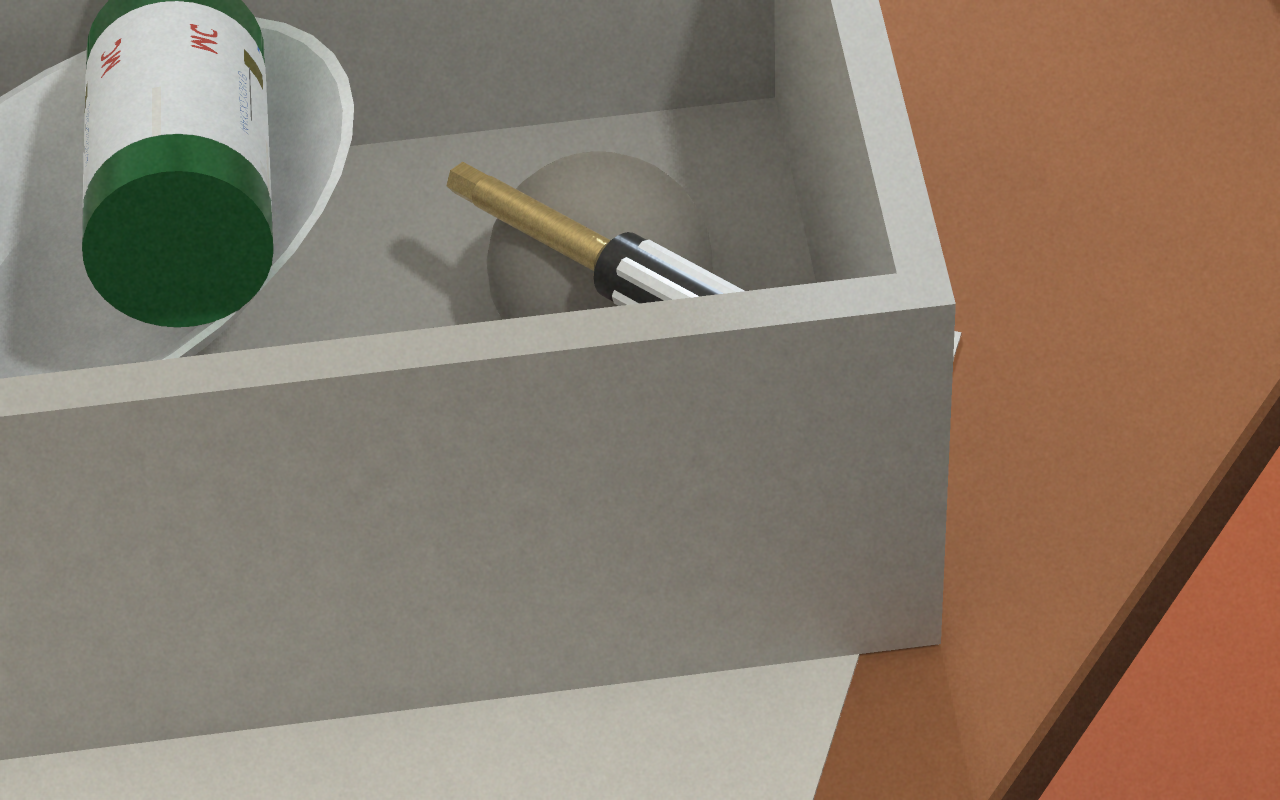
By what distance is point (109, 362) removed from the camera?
3.027 feet

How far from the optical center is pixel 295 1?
1.007 m

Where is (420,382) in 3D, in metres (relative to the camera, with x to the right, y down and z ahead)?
(-0.047, -0.004, 0.840)

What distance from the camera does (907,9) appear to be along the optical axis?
3.554ft

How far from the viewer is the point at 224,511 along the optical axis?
86.3cm

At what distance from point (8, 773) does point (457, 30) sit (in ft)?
0.773

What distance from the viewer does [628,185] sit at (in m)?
0.957

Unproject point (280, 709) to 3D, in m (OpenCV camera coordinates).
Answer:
(-0.085, 0.073, 0.919)

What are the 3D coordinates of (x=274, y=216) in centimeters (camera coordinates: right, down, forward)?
(-8.8, -4.4, 93.4)

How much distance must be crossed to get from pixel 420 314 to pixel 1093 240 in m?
0.178

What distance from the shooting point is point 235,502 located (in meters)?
0.861

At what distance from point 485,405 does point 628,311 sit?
0.037m

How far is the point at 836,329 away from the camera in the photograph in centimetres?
84.5

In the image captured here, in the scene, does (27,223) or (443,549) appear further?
(27,223)

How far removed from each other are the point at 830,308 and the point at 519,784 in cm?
14.6

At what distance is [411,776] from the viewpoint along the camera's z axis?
912mm

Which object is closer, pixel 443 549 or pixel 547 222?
pixel 443 549

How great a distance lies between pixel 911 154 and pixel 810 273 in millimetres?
140

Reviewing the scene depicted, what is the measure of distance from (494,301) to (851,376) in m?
0.144

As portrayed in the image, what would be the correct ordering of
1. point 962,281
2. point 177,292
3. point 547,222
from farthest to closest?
point 962,281
point 547,222
point 177,292

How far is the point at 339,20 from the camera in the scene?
101.4 cm

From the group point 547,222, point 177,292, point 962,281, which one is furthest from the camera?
point 962,281
